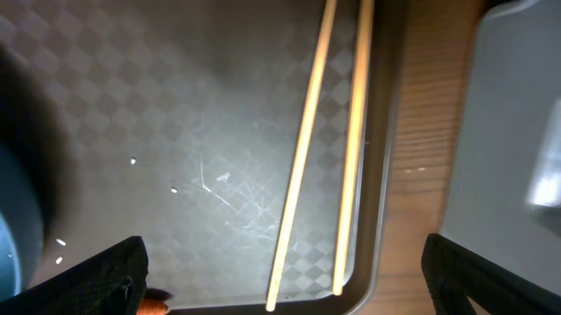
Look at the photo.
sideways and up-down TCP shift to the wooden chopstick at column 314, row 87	Right: 0.021 metres; up: 0.038 metres
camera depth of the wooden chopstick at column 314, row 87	0.172 metres
